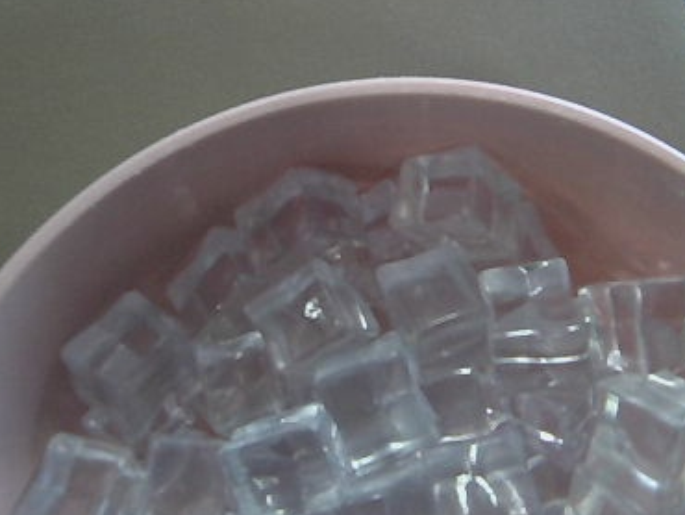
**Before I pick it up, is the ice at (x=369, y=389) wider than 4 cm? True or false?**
False.

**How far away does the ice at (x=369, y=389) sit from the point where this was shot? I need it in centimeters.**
Around 20.2 cm.

